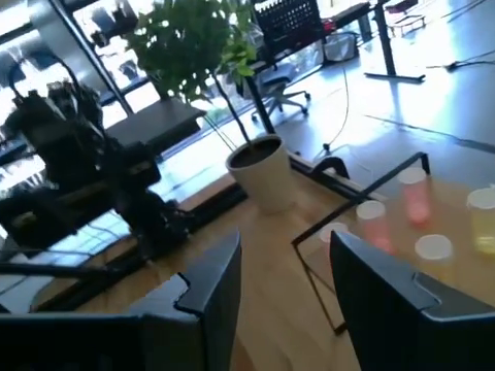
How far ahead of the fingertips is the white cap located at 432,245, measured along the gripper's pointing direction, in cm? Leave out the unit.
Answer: 13.4
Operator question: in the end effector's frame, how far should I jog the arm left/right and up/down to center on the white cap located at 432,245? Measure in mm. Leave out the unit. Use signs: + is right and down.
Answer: [126, 81]
